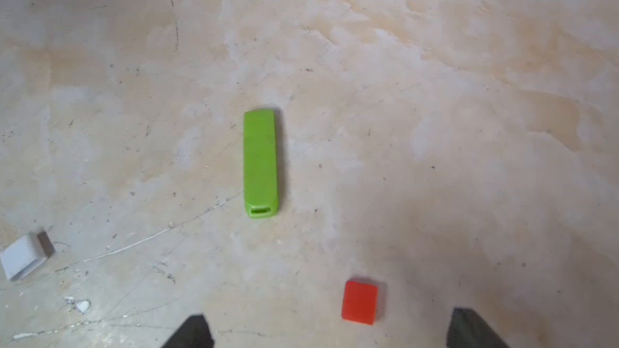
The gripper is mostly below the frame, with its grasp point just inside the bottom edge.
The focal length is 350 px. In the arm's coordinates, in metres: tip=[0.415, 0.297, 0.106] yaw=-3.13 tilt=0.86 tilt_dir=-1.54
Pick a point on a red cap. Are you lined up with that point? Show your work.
Red cap: at (360, 302)
Where the gripper would land if it went straight down: (333, 321)
Error right in the picture: about 0.014 m
Error up in the picture: about 0.009 m
Picture right, in the arm's axes = (cos(yaw), sin(yaw)) = (cos(-3.13), sin(-3.13)) = (-1.000, -0.012)
Picture up, in the arm's axes = (-sin(yaw), cos(yaw)) = (0.012, -1.000)
Move = error right * picture right + error up * picture up = 0.014 * (-1.000, -0.012) + 0.009 * (0.012, -1.000) = (-0.014, -0.009) m
Target = tip + move = (0.415, 0.297) + (-0.014, -0.009) = (0.401, 0.288) m
Distance to move = sqrt((-0.014)^2 + (-0.009)^2) = 0.017 m
Lined up (within 0.02 m)? 0.017 < 0.02, so yes
